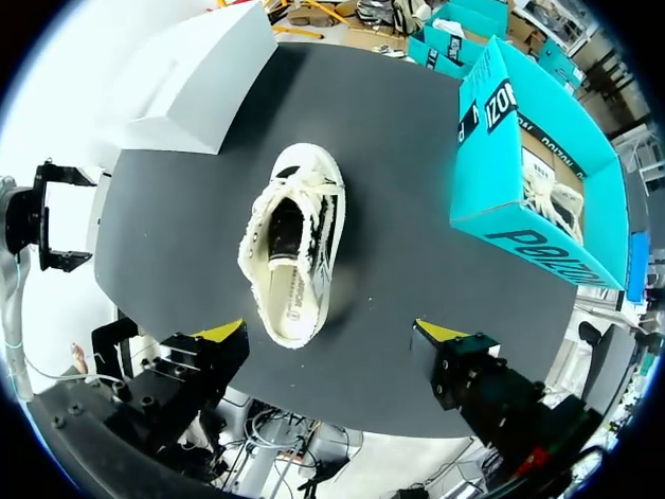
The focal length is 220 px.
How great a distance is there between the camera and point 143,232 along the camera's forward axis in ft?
1.083

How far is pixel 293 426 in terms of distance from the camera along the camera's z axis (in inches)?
31.38

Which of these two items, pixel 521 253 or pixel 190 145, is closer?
pixel 521 253

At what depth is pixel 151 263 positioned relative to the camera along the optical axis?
32.6 centimetres

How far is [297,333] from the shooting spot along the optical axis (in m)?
0.265

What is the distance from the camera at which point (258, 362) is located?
30.6 cm

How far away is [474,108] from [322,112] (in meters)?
0.238

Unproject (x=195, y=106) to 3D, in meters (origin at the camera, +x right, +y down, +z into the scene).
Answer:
(-0.192, -0.200, 0.220)

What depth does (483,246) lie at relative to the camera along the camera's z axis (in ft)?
0.933

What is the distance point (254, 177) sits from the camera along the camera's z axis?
12.33 inches

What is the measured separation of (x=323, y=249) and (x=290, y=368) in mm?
196

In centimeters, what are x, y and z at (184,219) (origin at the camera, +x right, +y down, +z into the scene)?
(-25.4, -5.0, 32.1)

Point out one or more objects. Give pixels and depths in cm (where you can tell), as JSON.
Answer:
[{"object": "teal shoebox", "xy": [521, 185]}, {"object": "shoe", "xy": [293, 244], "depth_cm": 22.8}]

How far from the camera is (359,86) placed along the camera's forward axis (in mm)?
306

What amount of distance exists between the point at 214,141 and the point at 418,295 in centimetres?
39.6

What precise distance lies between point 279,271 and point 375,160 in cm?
20.3

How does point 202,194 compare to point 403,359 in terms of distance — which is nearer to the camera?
point 403,359

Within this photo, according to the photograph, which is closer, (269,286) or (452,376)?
(452,376)
